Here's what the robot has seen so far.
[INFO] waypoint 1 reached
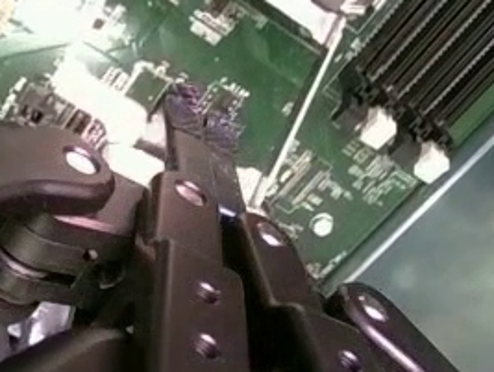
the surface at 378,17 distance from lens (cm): 21
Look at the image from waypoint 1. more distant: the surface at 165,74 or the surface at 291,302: surface at 165,74
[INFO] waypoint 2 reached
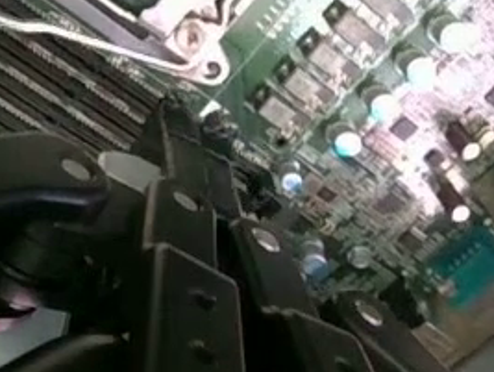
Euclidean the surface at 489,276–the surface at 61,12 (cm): 16
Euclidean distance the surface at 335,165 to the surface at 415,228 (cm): 4
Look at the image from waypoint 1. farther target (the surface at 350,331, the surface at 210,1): surface at 210,1
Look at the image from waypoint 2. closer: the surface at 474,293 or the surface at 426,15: surface at 426,15
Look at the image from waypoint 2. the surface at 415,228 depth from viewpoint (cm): 25
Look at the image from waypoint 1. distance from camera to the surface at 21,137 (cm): 11
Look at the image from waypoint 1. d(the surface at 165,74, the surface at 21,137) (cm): 11
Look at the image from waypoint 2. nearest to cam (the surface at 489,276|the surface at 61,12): surface at 61,12
